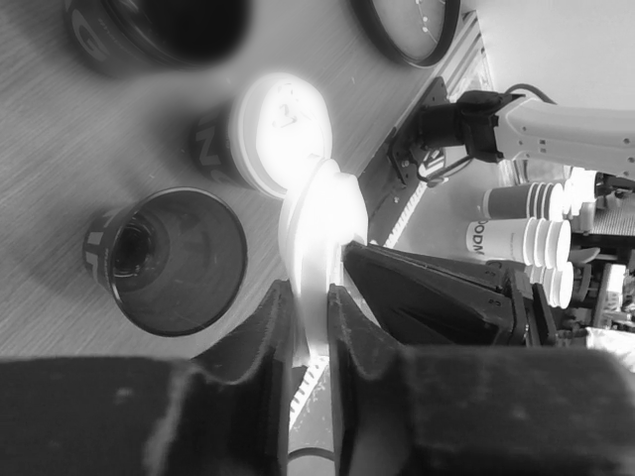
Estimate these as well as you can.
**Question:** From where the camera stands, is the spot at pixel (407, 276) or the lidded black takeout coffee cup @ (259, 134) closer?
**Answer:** spot at pixel (407, 276)

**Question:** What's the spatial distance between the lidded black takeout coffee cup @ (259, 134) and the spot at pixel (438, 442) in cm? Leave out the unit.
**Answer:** 23.9

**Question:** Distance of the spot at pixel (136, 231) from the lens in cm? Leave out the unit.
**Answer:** 29.5

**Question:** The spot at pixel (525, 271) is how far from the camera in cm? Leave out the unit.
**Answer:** 74.4

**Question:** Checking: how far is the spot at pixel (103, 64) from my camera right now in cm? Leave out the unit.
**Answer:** 24.7

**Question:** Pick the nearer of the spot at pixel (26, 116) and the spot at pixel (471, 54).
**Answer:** spot at pixel (26, 116)

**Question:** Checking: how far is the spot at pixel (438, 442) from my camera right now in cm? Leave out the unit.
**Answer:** 3.0

